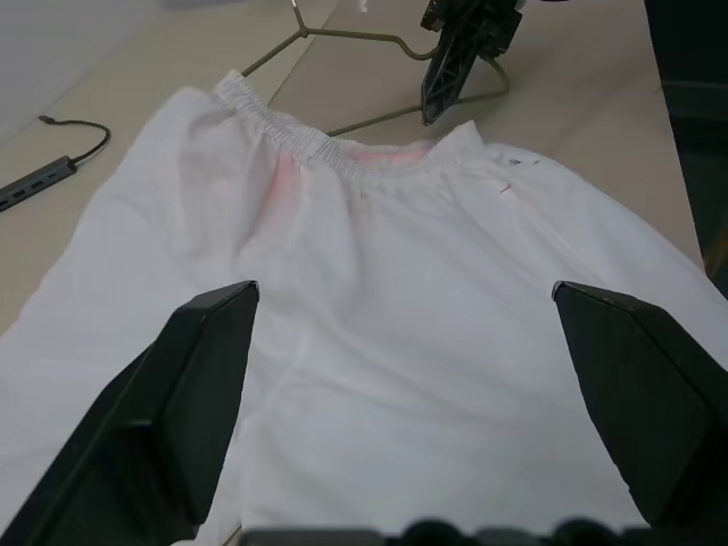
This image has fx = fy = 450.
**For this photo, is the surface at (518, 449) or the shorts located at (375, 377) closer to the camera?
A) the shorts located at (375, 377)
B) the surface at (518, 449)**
B

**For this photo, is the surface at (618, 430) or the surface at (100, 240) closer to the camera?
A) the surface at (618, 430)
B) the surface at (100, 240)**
A

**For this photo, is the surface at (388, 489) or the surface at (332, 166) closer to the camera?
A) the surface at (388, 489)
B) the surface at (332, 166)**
A

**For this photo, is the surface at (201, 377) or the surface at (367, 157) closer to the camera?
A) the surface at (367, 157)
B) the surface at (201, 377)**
B

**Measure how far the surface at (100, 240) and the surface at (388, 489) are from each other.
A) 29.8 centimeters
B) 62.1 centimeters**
A

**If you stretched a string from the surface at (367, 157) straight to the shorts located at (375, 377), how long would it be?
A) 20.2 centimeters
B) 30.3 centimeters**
A

